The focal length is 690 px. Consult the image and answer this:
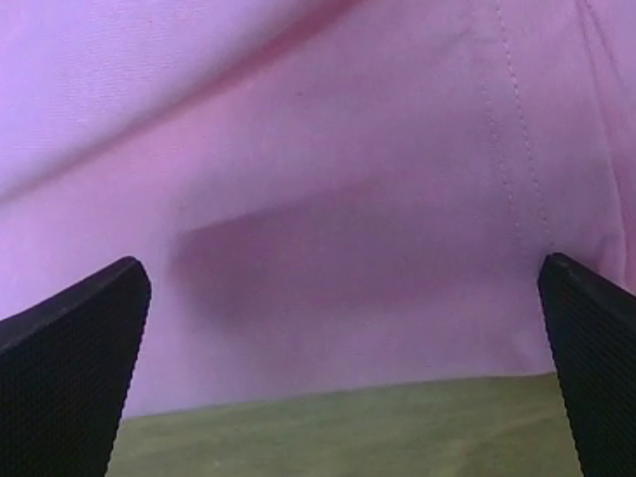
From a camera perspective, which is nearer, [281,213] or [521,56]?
[521,56]

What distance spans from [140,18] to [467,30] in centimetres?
7.3

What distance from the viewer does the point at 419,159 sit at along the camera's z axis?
148 millimetres

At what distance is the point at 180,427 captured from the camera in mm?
195

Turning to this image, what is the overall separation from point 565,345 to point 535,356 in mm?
27

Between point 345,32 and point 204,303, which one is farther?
point 204,303

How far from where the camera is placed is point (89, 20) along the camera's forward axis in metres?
0.157

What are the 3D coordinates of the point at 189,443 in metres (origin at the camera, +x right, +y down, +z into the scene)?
(-0.035, 0.056, 0.196)

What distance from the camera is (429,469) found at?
0.178 metres

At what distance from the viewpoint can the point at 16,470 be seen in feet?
0.332

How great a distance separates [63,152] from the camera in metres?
0.170

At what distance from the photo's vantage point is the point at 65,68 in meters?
0.162

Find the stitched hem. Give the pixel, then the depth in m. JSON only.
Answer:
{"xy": [502, 75], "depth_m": 0.138}

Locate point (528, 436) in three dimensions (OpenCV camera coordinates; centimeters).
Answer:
(5.1, 4.8, 16.7)

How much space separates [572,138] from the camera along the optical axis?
0.452 feet

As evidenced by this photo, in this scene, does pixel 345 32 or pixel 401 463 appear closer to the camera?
pixel 345 32

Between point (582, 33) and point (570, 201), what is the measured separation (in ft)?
0.114
